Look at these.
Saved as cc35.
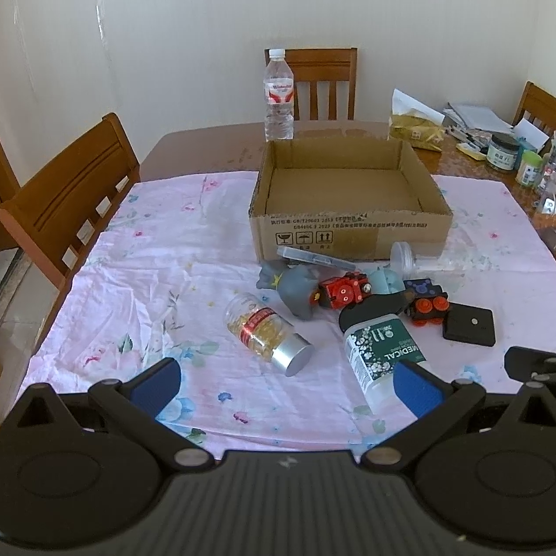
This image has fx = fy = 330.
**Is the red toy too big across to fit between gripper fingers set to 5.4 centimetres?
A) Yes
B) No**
B)

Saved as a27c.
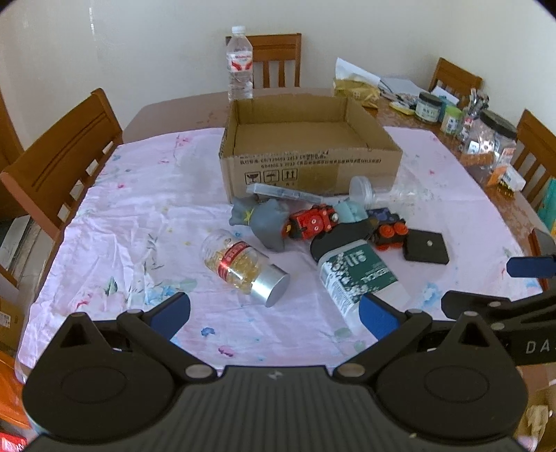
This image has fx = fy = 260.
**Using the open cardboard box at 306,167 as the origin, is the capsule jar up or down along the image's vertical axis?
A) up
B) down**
B)

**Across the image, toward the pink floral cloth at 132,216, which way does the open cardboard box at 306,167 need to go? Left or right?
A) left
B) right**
A)

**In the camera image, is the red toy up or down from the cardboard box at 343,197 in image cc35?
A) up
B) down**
B)

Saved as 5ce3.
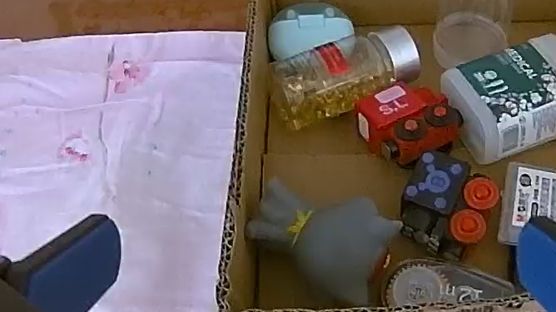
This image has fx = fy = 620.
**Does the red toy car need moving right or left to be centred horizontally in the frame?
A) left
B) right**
A)

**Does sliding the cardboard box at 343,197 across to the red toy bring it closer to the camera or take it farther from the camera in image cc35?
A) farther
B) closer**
B)

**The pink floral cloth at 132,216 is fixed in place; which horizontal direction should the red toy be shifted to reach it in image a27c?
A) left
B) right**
A)

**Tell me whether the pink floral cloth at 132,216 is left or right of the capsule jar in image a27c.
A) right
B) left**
B)

